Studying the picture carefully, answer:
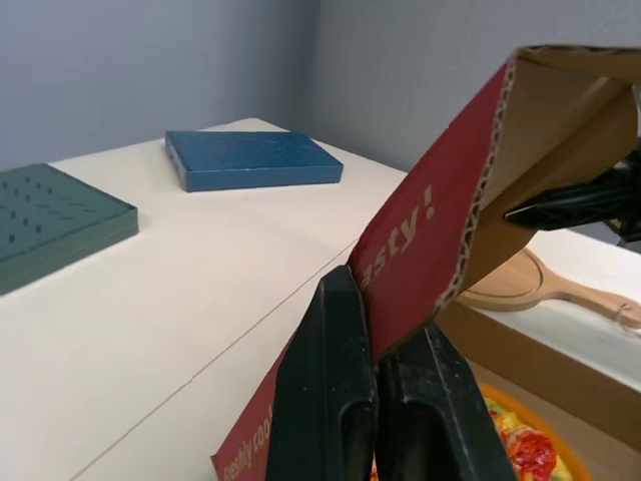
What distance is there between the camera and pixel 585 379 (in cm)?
30.7

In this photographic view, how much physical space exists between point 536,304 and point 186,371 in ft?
1.205

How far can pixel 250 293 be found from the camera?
0.374 metres

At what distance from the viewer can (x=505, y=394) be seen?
295mm

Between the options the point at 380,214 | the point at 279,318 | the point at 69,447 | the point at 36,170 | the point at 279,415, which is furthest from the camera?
the point at 36,170

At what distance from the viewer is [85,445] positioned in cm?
23.2

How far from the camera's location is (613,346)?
1.290ft

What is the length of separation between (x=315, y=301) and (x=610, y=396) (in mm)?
330

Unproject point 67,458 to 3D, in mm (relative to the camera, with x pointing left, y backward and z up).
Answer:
(145, -224, -125)

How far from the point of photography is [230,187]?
549mm

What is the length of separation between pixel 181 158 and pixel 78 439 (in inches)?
15.07

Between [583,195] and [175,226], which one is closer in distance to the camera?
[583,195]

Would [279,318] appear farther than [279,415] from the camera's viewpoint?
Yes

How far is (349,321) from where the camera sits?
6.9cm

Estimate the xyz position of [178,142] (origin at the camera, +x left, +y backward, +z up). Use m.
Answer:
(0.211, -0.585, 0.144)

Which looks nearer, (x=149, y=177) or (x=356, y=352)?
(x=356, y=352)

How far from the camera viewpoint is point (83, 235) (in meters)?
0.373

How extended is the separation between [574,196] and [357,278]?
22.1 centimetres

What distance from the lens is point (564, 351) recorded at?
37.5cm

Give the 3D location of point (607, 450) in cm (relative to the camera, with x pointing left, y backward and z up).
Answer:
(-20.9, -28.6, -15.4)

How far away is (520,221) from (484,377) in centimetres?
14.1

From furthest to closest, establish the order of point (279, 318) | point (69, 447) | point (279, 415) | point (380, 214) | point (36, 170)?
point (36, 170) → point (279, 318) → point (69, 447) → point (380, 214) → point (279, 415)

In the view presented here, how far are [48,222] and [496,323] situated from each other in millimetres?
418
